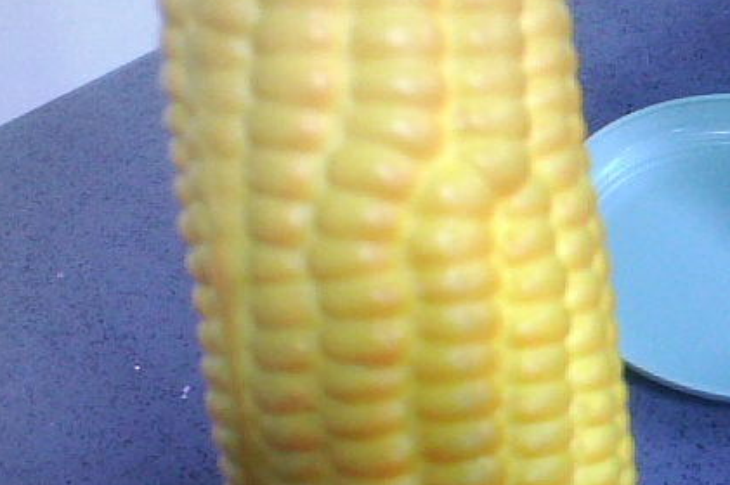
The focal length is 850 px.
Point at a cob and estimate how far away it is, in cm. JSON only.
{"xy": [417, 376], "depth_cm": 8.2}
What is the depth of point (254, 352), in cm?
8.5
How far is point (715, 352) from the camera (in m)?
0.39
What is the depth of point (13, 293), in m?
0.47
